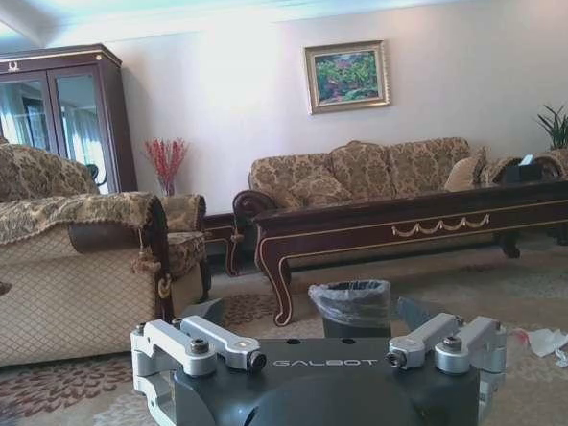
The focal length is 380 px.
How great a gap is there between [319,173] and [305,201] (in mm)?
387

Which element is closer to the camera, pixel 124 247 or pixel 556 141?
pixel 124 247

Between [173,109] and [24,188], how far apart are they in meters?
2.262

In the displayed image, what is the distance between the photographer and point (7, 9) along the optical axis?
3.245m

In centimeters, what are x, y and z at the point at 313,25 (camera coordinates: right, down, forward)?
(28.9, -184.0, 371.9)

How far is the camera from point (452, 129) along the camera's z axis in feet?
12.296

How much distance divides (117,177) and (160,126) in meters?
0.705

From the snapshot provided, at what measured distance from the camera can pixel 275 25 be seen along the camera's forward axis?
371.5 cm

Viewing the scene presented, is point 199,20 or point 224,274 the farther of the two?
point 199,20

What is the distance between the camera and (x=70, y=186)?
205.8cm

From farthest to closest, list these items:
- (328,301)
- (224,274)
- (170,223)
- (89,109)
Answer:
1. (89,109)
2. (224,274)
3. (170,223)
4. (328,301)

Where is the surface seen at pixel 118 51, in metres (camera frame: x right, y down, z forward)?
(-1.603, -1.567, 3.708)

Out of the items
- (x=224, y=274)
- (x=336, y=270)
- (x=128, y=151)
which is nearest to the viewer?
(x=336, y=270)

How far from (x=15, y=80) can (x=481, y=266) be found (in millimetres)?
3947

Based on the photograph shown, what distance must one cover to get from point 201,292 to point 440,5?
3576 mm

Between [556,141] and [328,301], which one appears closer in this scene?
[328,301]

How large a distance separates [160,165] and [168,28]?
1356 millimetres

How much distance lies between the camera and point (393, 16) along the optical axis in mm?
3721

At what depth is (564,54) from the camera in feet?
12.200

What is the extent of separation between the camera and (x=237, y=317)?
192.8cm

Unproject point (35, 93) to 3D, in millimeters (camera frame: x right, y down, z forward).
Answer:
(-2181, -1050, 3372)

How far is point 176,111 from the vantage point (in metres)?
3.738

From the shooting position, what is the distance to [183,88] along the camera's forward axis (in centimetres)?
373.1
